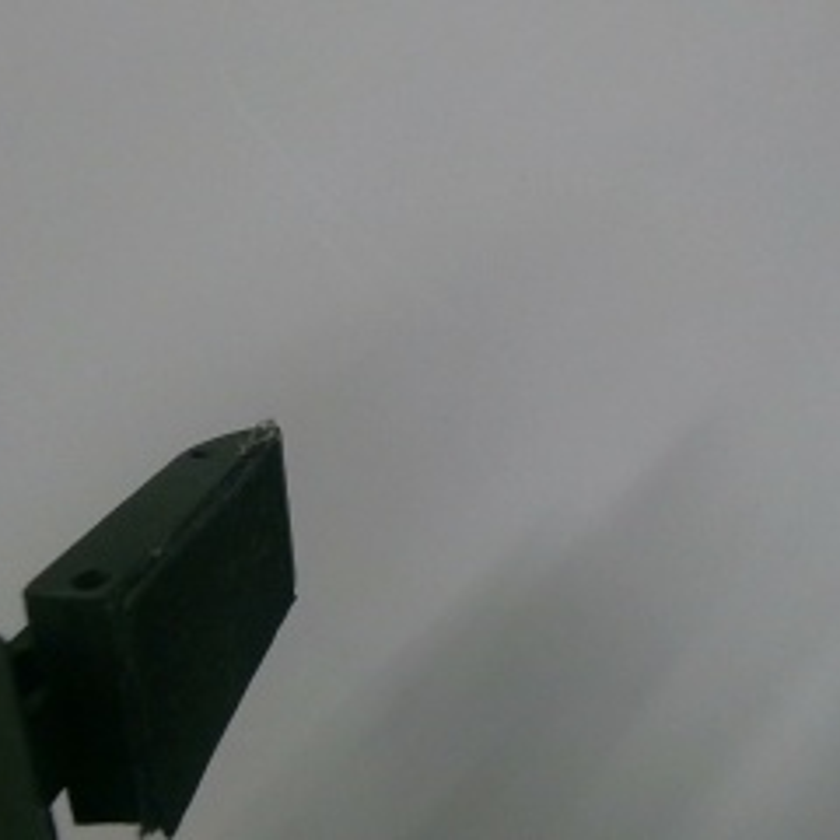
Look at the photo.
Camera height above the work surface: 5.6in.
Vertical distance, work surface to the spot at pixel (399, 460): 0.0in.
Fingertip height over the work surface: 1.5in.
